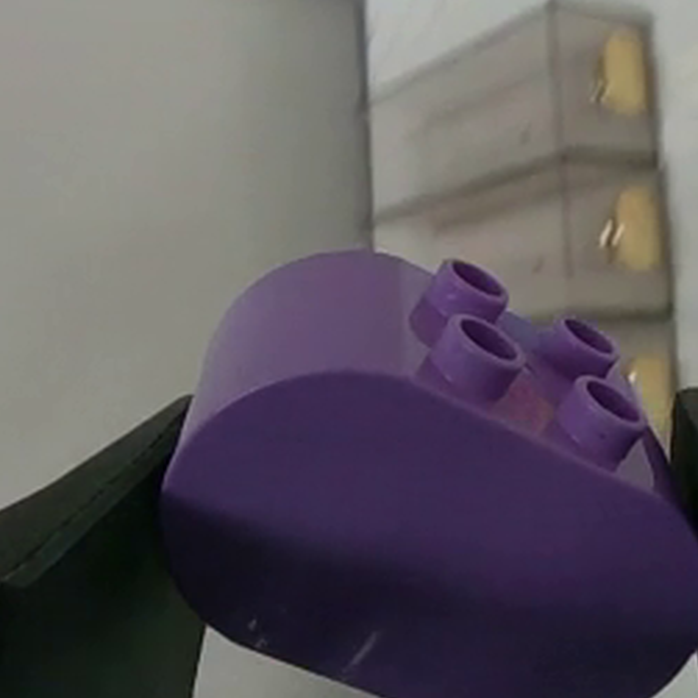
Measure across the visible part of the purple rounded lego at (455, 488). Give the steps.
True size ≈ 4.8 cm
Endpoints: (381, 697), (517, 318)
Size in the image = √((517 - 381)² + (697 - 318)²) = 403 px
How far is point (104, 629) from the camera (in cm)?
9.9
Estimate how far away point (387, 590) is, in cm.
11.8
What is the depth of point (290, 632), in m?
0.119
